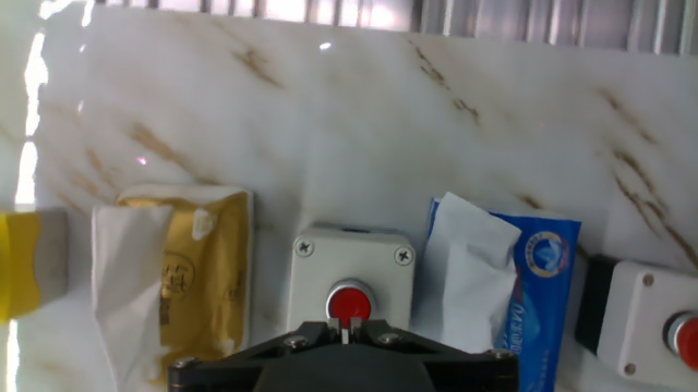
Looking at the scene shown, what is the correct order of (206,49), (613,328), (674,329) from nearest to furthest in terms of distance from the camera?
(674,329) < (613,328) < (206,49)

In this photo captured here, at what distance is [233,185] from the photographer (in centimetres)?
37.5

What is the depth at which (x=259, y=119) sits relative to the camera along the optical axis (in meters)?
0.37

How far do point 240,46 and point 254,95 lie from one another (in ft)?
0.12

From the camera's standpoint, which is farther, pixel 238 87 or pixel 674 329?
pixel 238 87

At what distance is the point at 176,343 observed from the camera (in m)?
0.32

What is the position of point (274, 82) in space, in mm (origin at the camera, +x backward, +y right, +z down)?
(-373, -59, -83)

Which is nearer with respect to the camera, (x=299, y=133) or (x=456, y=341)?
(x=456, y=341)

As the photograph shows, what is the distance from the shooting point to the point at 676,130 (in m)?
0.37

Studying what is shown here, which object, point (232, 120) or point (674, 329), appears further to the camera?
point (232, 120)

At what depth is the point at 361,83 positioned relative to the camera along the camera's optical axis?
373 mm

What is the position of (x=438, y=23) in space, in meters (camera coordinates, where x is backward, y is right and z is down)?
(-0.374, 0.066, -0.127)

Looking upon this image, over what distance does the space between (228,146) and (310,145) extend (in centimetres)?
6.2

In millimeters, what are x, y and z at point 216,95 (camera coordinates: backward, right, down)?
(-373, -103, -73)

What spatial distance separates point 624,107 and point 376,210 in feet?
0.66

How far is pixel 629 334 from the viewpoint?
310 millimetres

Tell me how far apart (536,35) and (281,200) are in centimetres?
23.0

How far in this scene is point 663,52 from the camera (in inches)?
14.69

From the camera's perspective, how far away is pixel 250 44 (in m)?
0.37

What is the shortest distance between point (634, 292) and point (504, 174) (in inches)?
4.59

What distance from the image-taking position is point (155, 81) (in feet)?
1.23

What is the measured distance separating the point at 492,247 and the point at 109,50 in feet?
1.02

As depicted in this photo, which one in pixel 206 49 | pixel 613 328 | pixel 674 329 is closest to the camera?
pixel 674 329
